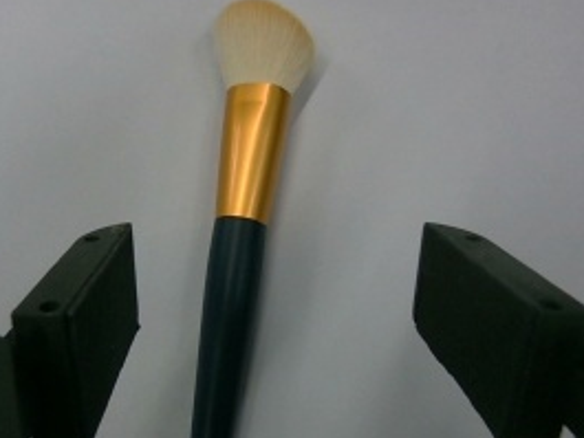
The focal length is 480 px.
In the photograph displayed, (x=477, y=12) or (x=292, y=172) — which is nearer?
(x=292, y=172)

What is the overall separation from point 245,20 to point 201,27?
29 millimetres

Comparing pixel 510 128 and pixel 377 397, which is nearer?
pixel 377 397

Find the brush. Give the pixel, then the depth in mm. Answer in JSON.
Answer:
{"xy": [252, 179], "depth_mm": 154}

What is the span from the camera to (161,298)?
0.156 meters

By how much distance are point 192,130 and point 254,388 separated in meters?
0.093

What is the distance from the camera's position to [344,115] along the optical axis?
178 millimetres

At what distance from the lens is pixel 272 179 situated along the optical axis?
6.18 inches

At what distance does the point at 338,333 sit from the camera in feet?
0.512

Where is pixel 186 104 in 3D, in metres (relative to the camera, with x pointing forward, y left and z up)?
(0.177, 0.040, 0.043)

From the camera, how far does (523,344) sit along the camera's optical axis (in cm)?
7.4

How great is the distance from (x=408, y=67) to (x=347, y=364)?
0.363 ft

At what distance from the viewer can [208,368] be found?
14.3 centimetres

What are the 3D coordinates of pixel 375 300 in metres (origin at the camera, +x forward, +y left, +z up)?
(0.160, -0.027, -0.027)

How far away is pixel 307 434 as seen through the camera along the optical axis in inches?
5.79

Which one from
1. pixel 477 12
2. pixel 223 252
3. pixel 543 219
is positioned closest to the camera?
pixel 223 252

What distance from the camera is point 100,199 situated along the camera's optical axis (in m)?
0.165

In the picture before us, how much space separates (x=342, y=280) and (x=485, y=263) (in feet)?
0.258
